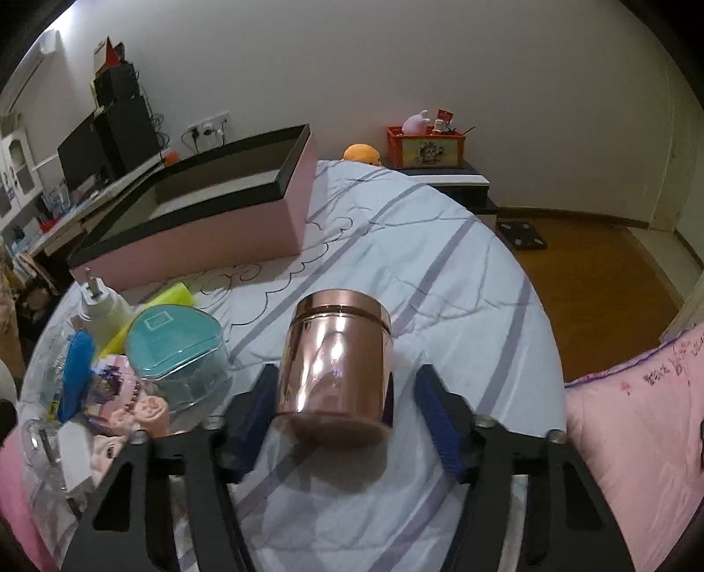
Operator: Work out how far the spot at [331, 507] is from the camera's viewpoint. A rough figure will do.
Robot: 82 millimeters
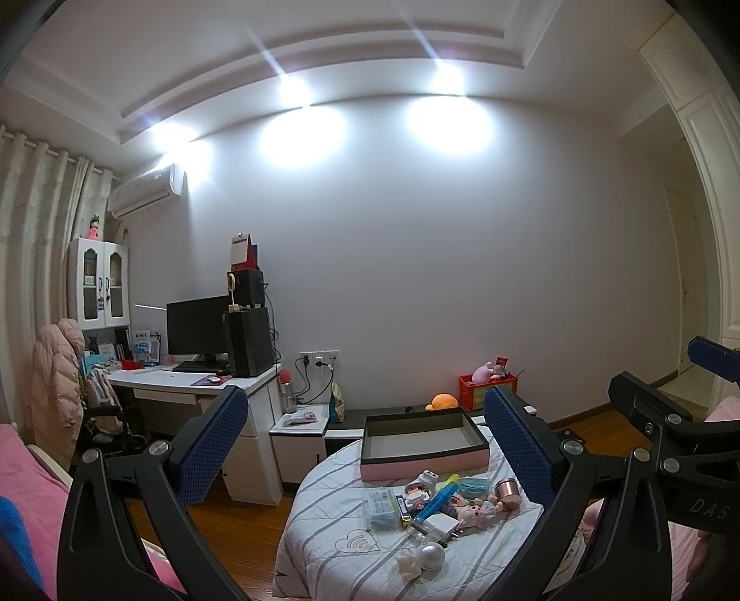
Operator: Work out how far the spot at [226, 190] is from the camera's viewpoint. A rough figure will do.
Robot: 1759 millimeters
